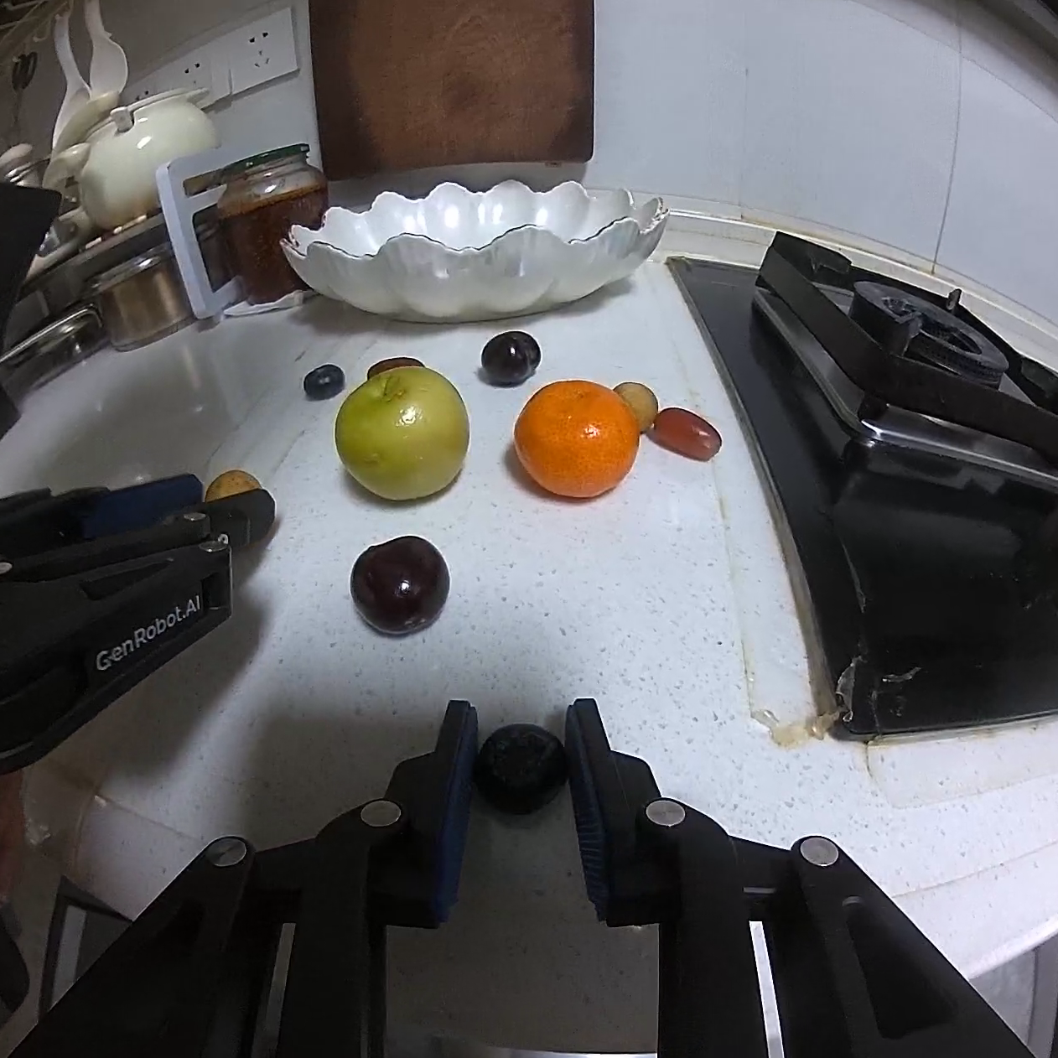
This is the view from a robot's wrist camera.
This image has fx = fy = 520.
lens-to-green apple at column 403, row 432 distance: 16.1 centimeters
the green apple at column 403, row 432 width across: 4.6 centimeters
the blueberry at column 510, row 356 depth from viewpoint: 23.3 centimeters
